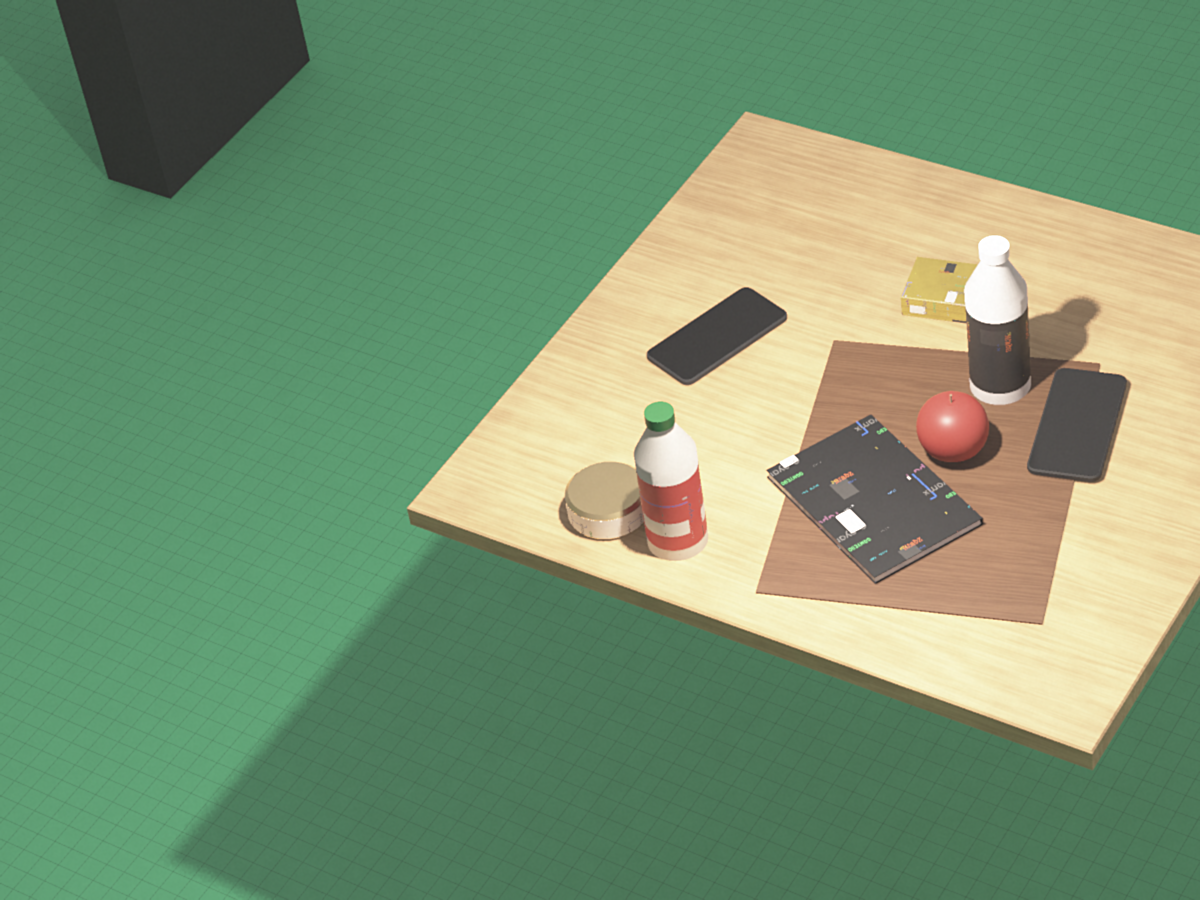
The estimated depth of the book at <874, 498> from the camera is 3.15 m.
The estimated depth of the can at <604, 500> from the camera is 3.17 m.
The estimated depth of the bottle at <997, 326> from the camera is 3.17 m.
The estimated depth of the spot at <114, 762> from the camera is 4.06 m.
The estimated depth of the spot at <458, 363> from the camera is 4.54 m.
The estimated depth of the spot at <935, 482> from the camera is 3.16 m.
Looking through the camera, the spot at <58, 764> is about 4.07 m away.
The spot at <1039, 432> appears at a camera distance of 3.19 m.
